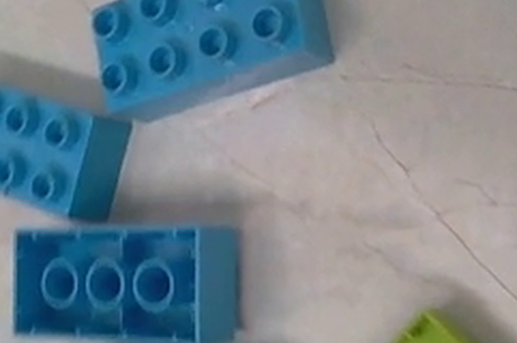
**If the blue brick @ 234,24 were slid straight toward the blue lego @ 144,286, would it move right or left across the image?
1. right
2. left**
2

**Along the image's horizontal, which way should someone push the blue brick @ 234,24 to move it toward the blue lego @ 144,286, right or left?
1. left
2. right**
1

